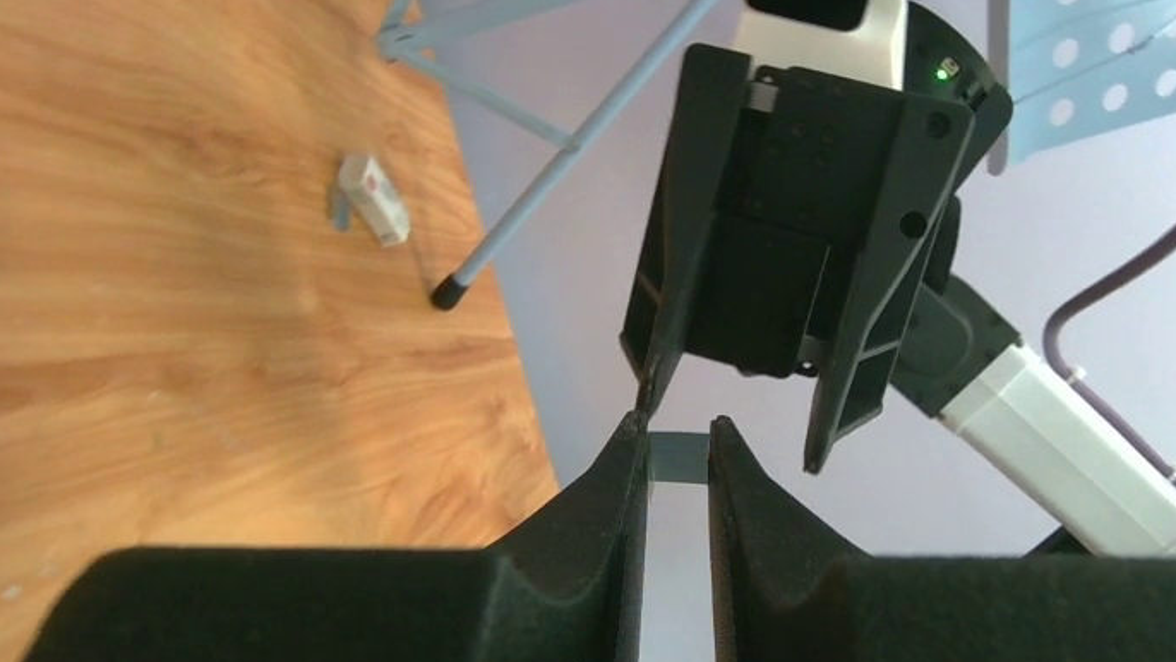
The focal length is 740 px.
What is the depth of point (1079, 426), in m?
0.36
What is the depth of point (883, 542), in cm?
78.2
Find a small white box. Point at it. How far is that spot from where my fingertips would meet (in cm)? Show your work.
Where the fingertips would meet: at (678, 429), depth ~ 14.9 cm
Small white box: at (362, 182), depth ~ 45.4 cm
Ahead = object depth - fingertip depth = 45.4 - 14.9 = 30.5 cm
Right of the fingertips ~ -19.6 cm
Down from the fingertips ~ -11.3 cm
Distance = sqrt(ahead**2 + right**2 + down**2) = sqrt(30.5**2 + (-19.6)**2 + (-11.3)**2) = 38.0 cm
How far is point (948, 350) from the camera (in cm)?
33.1
